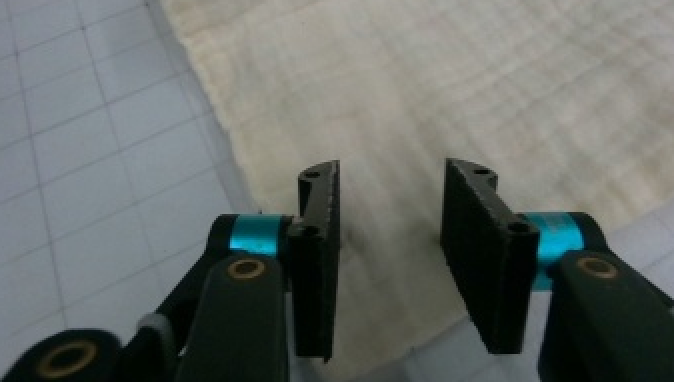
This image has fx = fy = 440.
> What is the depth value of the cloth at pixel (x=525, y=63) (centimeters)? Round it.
Estimated at 13 centimeters.
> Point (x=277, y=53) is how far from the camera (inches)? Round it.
It's roughly 6 inches from the lens.
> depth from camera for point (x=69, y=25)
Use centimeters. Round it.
Estimated at 16 centimeters.
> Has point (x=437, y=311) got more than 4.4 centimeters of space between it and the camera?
yes
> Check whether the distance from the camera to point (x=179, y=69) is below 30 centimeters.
yes
